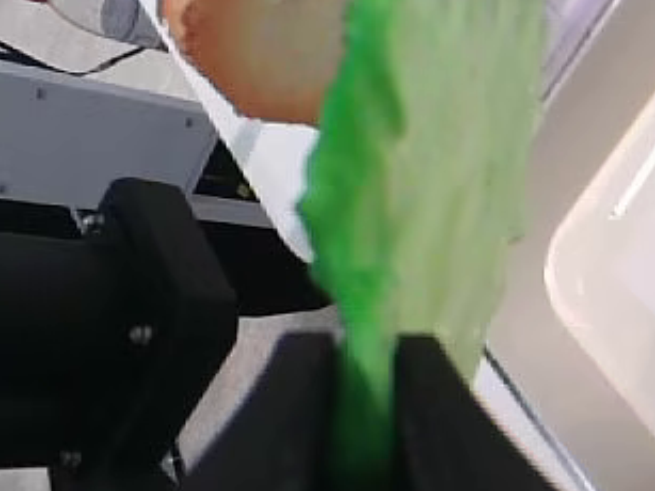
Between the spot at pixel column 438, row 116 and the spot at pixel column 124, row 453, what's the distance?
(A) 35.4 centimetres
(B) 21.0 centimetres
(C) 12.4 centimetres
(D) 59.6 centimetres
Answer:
(A)
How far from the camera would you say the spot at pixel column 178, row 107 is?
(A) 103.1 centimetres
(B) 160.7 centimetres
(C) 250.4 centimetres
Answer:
(A)
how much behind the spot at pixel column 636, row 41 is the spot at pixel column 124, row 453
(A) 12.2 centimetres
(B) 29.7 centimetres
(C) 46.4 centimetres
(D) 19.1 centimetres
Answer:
(D)
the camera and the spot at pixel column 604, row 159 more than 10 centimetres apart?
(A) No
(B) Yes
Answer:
(B)
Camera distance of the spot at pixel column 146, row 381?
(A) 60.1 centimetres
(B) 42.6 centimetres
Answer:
(B)
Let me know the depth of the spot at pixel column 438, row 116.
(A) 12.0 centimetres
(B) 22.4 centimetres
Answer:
(A)
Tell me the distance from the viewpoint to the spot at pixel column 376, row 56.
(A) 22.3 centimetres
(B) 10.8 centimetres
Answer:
(B)
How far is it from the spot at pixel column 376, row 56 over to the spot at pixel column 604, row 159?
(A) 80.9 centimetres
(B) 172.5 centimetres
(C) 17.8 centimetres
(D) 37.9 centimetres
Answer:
(C)
